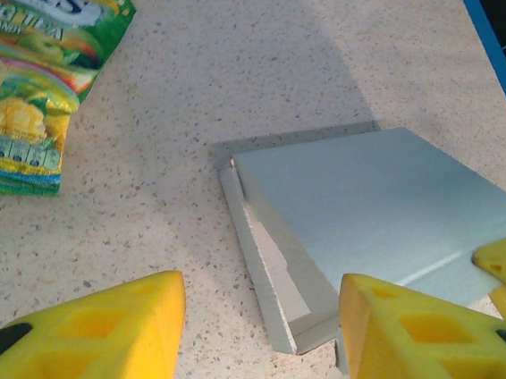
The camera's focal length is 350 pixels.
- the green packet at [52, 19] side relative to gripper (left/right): Left.
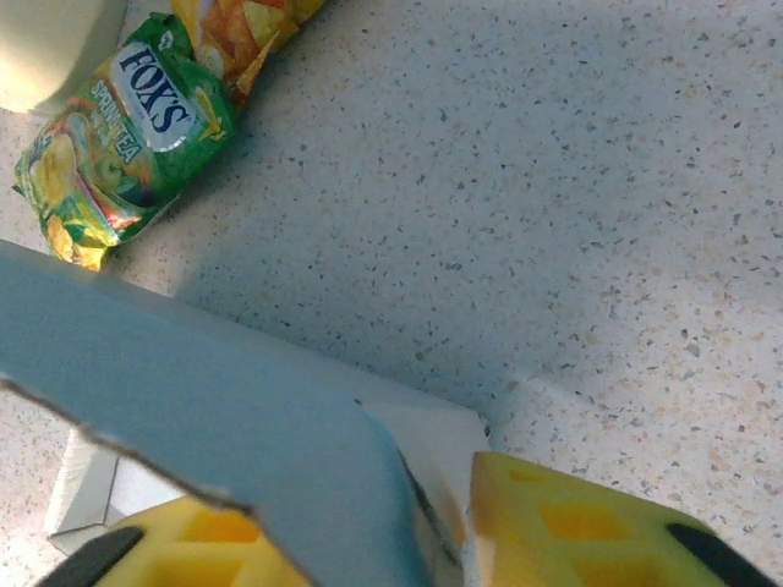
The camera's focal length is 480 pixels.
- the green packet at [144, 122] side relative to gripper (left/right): Left.
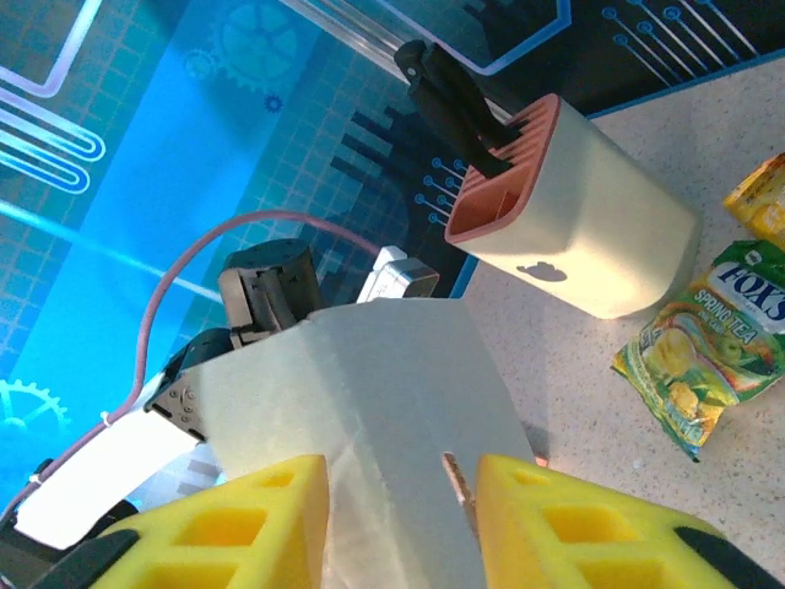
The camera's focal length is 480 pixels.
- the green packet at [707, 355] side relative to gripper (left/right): Right.
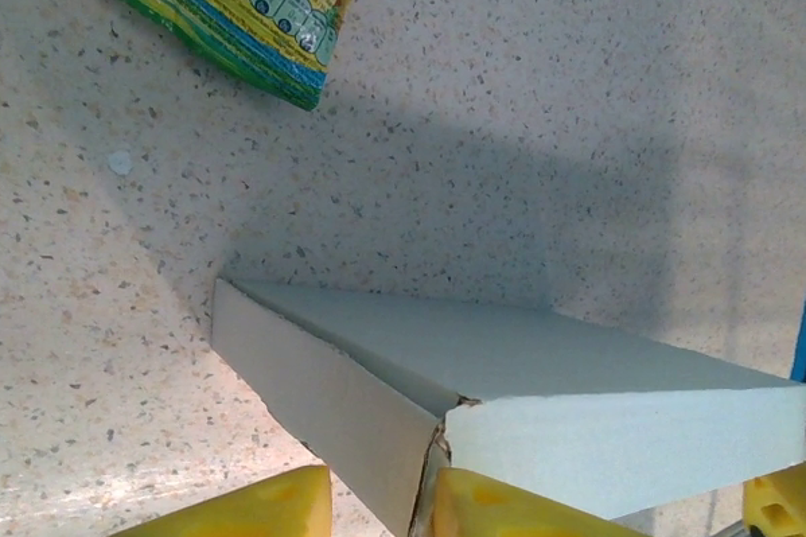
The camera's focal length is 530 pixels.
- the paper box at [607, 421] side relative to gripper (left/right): Right.
